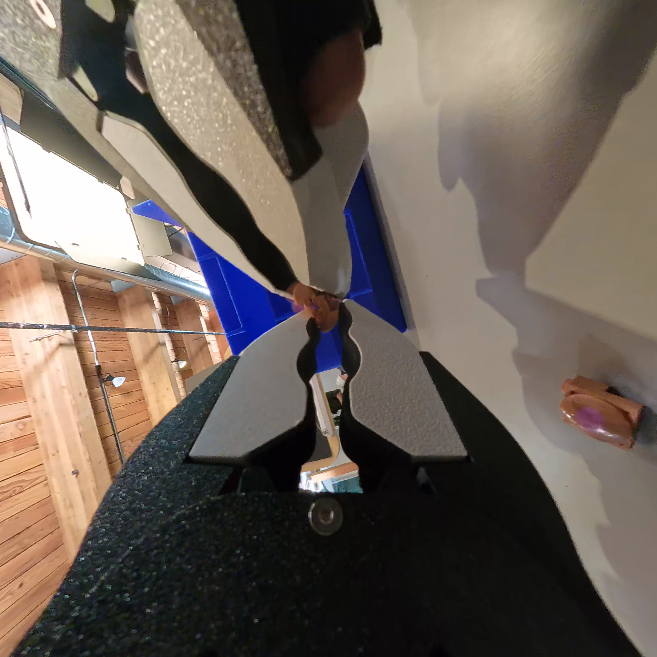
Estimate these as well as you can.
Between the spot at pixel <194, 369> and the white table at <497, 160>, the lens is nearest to the white table at <497, 160>.
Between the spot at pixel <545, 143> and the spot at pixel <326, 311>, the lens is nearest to the spot at pixel <545, 143>.
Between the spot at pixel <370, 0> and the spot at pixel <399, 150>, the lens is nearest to the spot at pixel <370, 0>.
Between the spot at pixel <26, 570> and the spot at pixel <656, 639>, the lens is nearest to the spot at pixel <656, 639>.
